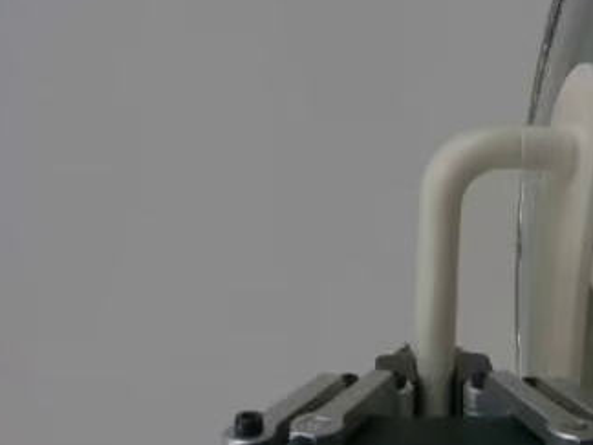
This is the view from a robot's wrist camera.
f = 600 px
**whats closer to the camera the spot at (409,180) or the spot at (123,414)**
The spot at (409,180).

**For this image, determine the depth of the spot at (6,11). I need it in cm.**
49.4 cm.

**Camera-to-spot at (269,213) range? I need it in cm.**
49.3 cm.

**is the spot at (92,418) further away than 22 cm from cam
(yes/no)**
Yes.

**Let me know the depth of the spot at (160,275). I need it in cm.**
51.7 cm.

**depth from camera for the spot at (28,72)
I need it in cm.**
49.9 cm.

